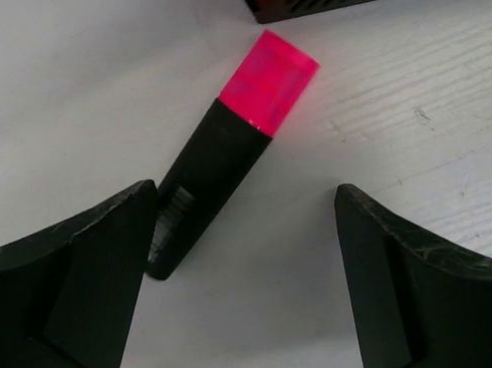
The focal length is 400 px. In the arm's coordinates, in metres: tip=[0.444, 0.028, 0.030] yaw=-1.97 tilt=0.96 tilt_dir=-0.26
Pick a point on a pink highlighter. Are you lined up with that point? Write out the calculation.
Pink highlighter: pixel (228, 155)
Going straight down, the gripper lands at: (251, 191)
Offset right in the picture ≈ -0.006 m
Offset up in the picture ≈ 0.014 m
Picture right, in the arm's axes = (cos(yaw), sin(yaw)) = (cos(-1.97), sin(-1.97)) = (-0.389, -0.921)
Picture up, in the arm's axes = (-sin(yaw), cos(yaw)) = (0.921, -0.389)
Move = offset right * picture right + offset up * picture up = -0.006 * (-0.389, -0.921) + 0.014 * (0.921, -0.389) = (0.015, 0.000) m
Target = tip + move = (0.444, 0.028) + (0.015, 0.000) = (0.459, 0.028) m
Distance to move = sqrt(0.015^2 + 0.000^2) = 0.015 m
Lined up (within 0.02 m)? 0.015 < 0.02, so yes
